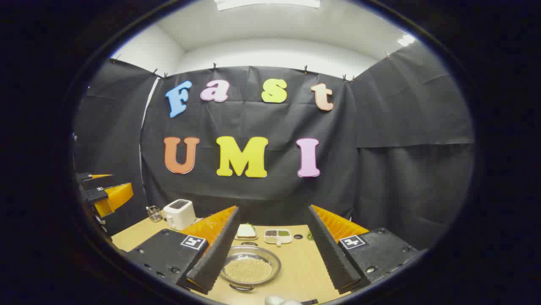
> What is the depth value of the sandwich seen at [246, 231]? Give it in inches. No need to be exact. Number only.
26
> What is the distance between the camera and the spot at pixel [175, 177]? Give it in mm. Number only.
824
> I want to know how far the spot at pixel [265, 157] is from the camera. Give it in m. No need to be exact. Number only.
0.93
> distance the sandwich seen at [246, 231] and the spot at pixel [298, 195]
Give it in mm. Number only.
473
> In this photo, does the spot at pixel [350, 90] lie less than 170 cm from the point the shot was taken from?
yes
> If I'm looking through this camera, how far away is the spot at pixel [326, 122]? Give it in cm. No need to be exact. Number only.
97
